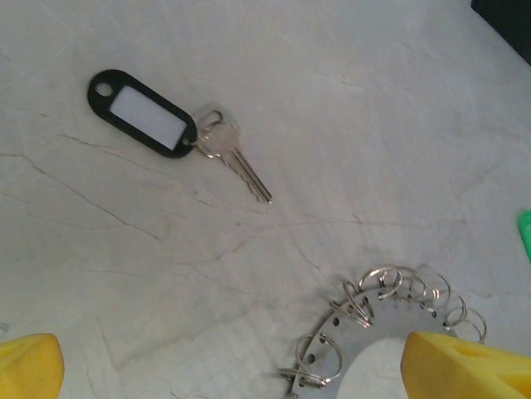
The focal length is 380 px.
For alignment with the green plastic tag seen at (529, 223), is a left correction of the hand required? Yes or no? no
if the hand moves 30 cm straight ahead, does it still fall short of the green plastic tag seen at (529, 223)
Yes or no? no
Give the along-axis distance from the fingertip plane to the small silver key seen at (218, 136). 10.4 cm
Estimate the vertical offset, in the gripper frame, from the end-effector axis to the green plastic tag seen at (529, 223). down by 6.0 cm
